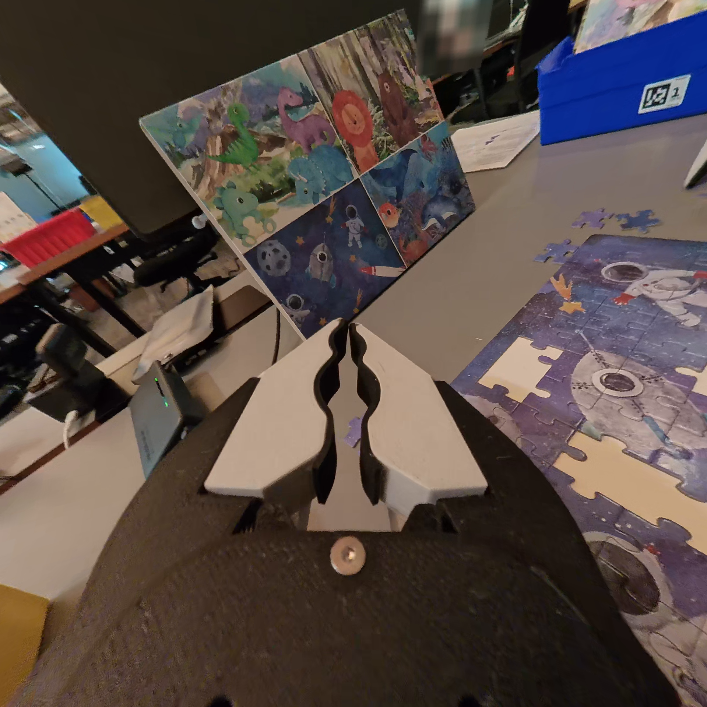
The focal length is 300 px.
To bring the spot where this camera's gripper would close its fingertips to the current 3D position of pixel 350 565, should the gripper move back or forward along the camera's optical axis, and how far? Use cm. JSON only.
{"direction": "back", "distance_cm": 10.0}

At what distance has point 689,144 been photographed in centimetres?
33.5

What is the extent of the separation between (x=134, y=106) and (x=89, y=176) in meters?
0.066

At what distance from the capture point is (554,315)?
22.9 centimetres

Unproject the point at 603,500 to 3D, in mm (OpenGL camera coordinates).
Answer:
(120, -71, -142)

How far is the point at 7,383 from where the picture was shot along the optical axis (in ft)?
4.179

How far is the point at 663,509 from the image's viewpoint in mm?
133

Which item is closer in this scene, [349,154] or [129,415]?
[349,154]

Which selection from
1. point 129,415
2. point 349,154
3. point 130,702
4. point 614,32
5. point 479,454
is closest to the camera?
point 130,702

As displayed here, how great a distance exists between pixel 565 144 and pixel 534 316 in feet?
1.316

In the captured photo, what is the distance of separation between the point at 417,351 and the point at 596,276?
15.8 centimetres

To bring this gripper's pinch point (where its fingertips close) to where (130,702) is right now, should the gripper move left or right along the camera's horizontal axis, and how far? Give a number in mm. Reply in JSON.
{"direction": "left", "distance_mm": 27}

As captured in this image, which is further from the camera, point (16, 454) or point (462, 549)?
point (16, 454)

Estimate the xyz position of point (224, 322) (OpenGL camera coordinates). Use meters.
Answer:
(-0.183, 0.044, -0.421)

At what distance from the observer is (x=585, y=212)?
12.23 inches

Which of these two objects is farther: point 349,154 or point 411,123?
point 411,123

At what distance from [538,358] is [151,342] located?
45.6 cm

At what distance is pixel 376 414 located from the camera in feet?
0.273

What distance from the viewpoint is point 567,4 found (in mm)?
1615

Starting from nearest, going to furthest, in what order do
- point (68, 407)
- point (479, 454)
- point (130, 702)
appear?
point (130, 702)
point (479, 454)
point (68, 407)

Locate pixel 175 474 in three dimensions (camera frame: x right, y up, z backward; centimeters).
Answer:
(-4.0, -2.7, -6.7)

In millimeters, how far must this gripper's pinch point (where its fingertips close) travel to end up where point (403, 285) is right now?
198

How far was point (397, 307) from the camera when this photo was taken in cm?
30.6

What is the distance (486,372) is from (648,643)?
14.1 centimetres

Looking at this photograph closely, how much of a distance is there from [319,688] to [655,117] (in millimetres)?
647

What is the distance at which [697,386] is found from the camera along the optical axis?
0.533 ft

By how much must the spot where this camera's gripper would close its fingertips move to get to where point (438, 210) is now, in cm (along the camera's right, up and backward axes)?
(10.5, 16.2, -21.2)
